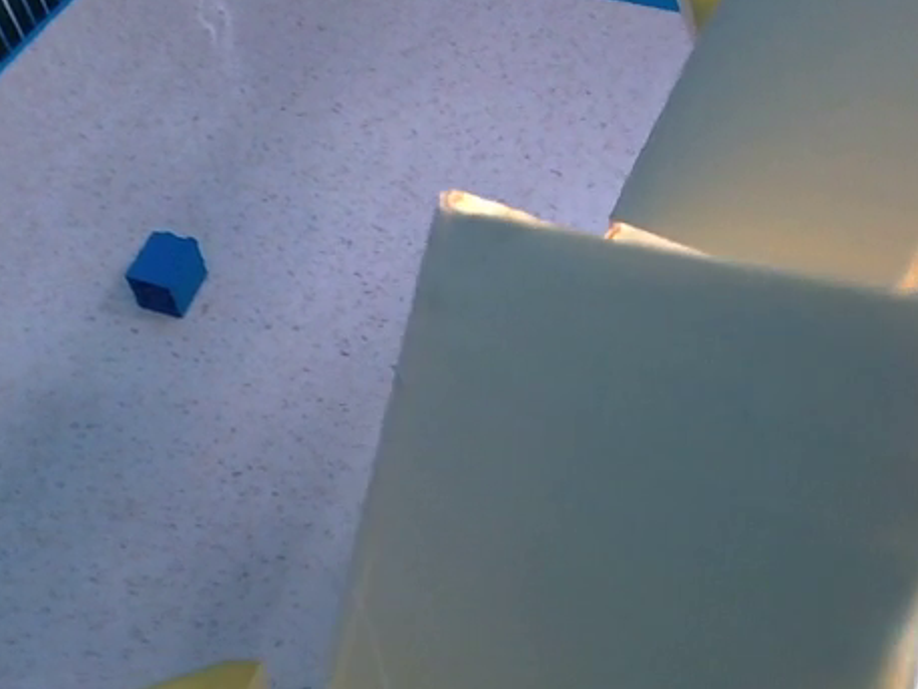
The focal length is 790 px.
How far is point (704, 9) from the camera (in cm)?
10.6
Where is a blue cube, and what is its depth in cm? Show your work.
Location: (165, 274)
Edge pixels: (148, 307), (187, 237)
Apparent span = √((187 − 148)² + (307 − 237)²) = 80 px
True span ≈ 5.0 cm
Distance = focal length × true span / apparent span = 790 × 5.0 / 80 = 49.4 cm
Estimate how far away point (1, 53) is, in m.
0.657
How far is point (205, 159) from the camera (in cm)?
56.7
